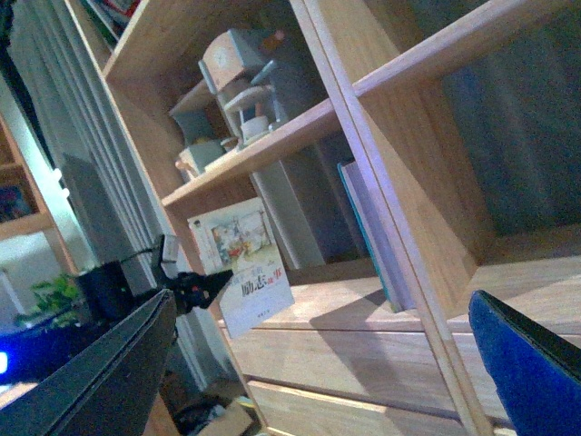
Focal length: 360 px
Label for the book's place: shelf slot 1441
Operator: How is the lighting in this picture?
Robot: The lighting is uneven, with fairly bright shelves and darker areas at the lower left.
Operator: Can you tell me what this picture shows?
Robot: A tilted view of a wooden shelving unit with a few books and a toy-like figure on it, while a black robot arm on the left reaches toward a book with Chinese writing on its cover.
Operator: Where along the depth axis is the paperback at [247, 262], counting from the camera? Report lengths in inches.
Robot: 22.5 inches
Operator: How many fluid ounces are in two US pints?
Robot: 32 US fluid ounces
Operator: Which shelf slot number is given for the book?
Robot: Slot 1441
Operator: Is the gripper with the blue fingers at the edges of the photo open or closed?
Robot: It is open, with its two fingers spread wide apart.
